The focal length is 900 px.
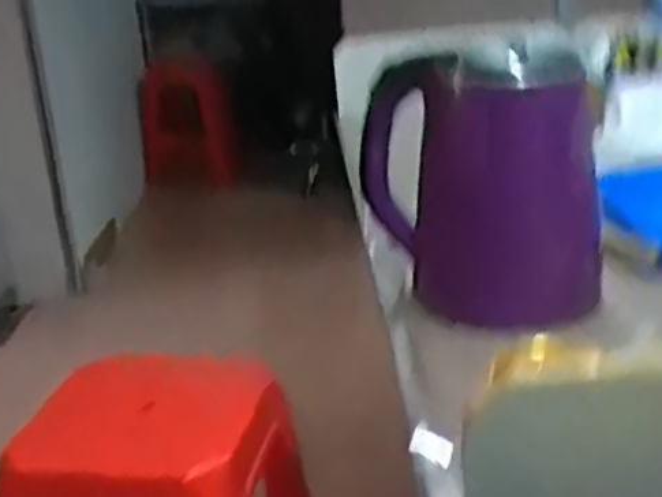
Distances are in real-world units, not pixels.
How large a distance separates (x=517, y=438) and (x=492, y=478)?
2.5 cm

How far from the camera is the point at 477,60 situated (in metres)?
0.727

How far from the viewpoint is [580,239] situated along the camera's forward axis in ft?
2.503

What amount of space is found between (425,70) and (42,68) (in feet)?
5.984

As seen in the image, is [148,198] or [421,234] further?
[148,198]

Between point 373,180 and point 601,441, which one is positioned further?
point 373,180

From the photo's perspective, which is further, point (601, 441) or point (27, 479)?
point (27, 479)

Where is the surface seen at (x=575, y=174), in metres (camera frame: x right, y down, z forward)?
(0.206, -0.063, 0.750)

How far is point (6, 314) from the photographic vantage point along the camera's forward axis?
2.206 m

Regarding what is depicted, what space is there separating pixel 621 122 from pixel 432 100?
48.6cm

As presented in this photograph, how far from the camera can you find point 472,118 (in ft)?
2.429

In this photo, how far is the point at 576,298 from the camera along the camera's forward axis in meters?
0.773

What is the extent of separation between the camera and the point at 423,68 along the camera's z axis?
0.763m

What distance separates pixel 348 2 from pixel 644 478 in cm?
235.7

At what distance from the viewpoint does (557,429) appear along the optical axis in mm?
454

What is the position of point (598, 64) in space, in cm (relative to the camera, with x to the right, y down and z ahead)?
(39.9, -27.4, 132.9)

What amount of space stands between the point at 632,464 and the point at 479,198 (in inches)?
13.21

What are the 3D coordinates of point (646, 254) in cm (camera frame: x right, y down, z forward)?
(29.2, 0.6, 82.3)

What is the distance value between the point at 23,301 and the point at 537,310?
1830mm

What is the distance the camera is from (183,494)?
3.421 ft

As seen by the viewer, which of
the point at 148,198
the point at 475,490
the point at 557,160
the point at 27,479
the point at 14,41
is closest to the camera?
the point at 475,490

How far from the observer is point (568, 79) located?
73.1cm

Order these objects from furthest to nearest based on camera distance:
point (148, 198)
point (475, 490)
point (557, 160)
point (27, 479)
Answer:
point (148, 198) > point (27, 479) > point (557, 160) > point (475, 490)
